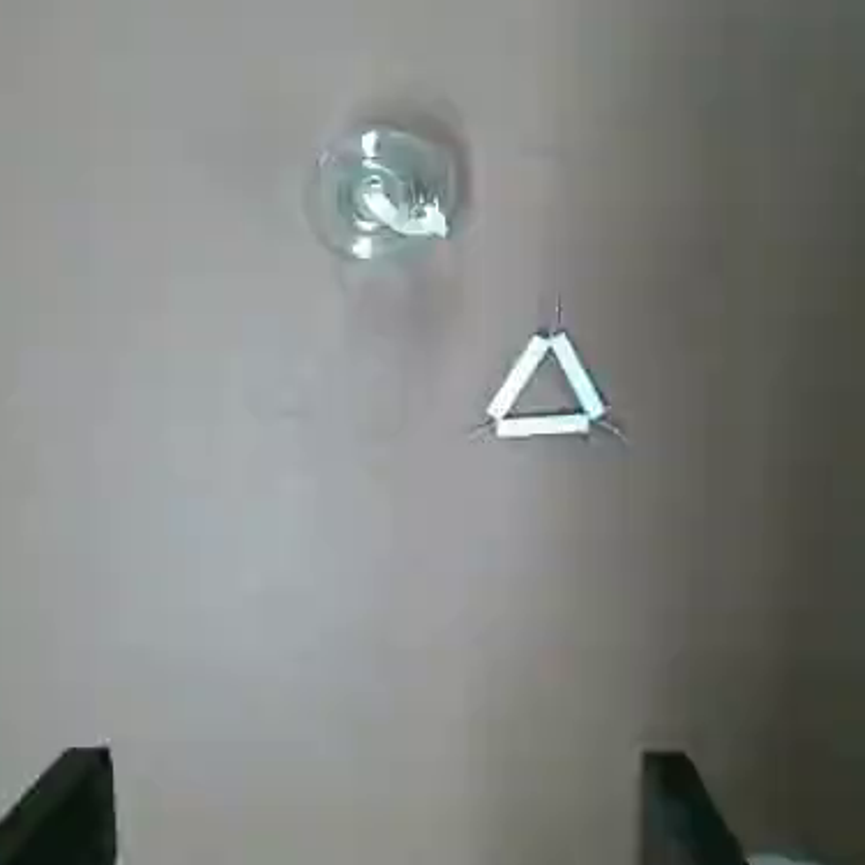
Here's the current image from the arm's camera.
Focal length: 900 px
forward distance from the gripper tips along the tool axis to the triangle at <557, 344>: 40.0 cm.
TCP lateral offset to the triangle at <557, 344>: Right 7.8 cm.
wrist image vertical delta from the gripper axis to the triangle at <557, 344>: Up 7.9 cm.
